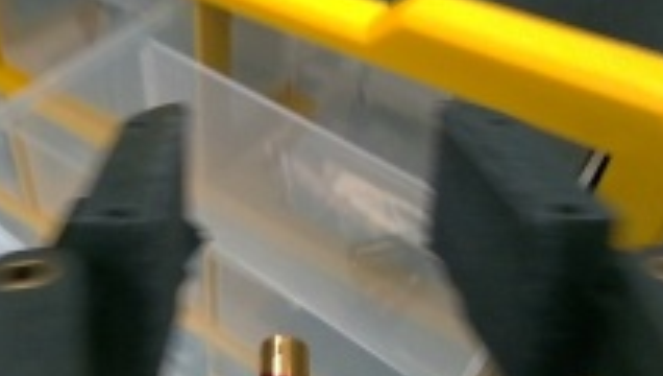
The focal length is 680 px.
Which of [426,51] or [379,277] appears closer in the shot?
[426,51]

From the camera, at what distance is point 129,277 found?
0.245 feet

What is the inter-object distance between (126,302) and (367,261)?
0.382ft

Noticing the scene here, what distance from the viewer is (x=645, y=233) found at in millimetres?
157

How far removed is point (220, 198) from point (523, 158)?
13.4cm

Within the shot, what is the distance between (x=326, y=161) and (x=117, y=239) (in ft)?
0.330

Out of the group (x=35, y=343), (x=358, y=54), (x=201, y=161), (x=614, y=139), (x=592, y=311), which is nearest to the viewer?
(x=35, y=343)

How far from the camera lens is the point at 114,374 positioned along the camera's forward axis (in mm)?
80

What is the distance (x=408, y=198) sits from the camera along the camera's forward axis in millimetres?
164

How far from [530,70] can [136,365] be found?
10.7 centimetres

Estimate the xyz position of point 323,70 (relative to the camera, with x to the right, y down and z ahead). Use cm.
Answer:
(-0.3, -3.5, 19.9)

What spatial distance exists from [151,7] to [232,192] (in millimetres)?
62

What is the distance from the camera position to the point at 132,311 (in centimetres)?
7.7

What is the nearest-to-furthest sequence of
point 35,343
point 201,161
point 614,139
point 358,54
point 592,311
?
point 35,343
point 592,311
point 614,139
point 358,54
point 201,161

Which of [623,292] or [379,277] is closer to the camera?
[623,292]

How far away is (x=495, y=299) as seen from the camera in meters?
0.086

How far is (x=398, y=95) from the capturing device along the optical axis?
190mm

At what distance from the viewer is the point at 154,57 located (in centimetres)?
18.5

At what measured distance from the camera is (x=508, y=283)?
0.083 m

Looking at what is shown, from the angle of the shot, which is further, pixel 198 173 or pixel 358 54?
pixel 198 173

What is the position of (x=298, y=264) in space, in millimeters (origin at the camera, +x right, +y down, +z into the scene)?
(-10, 23, 207)

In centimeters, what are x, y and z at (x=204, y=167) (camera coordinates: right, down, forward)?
(-3.8, -0.6, 20.3)

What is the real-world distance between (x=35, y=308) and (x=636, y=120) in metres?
0.125
